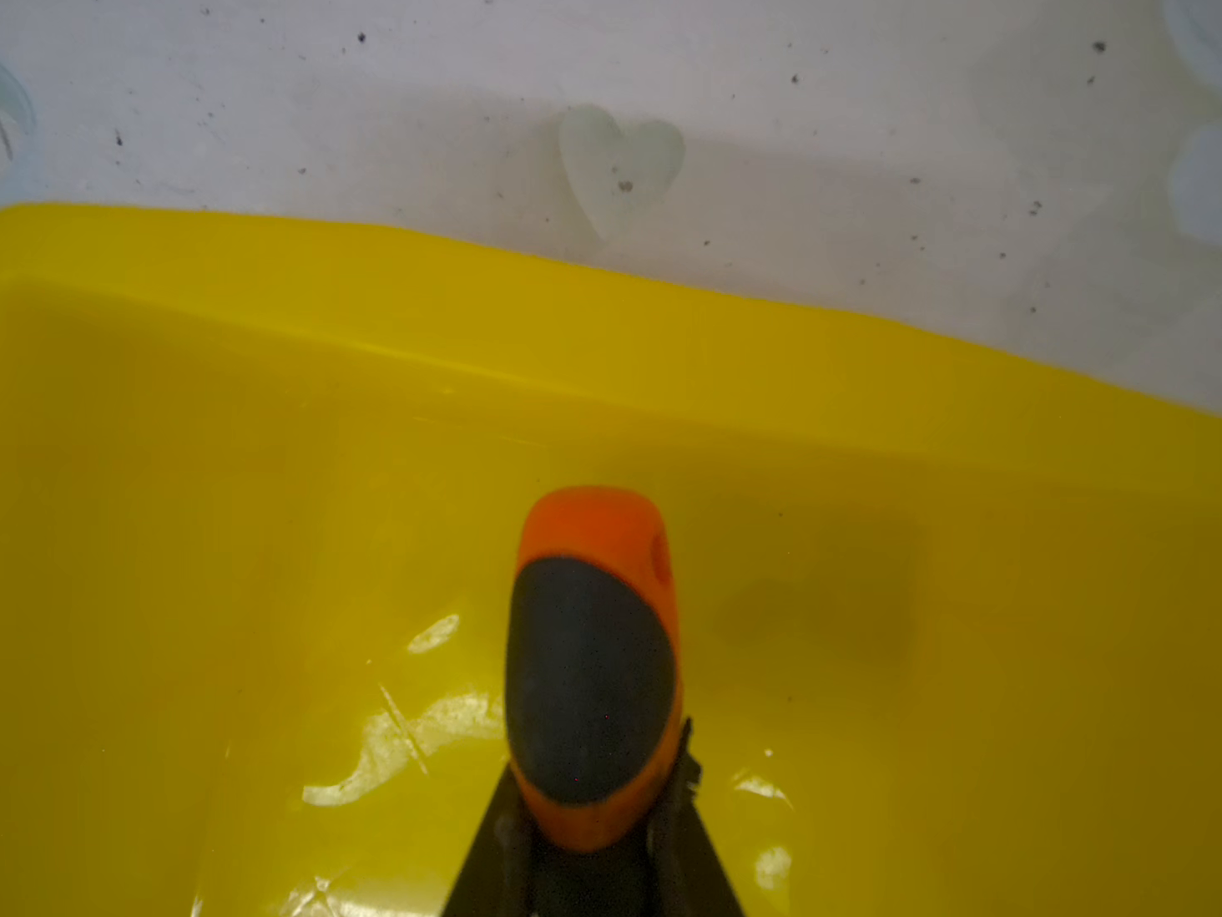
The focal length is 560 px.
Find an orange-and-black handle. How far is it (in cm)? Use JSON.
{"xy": [592, 638], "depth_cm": 7.1}
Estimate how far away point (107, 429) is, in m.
0.089
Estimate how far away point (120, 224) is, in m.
0.073
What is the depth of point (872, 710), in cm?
13.5
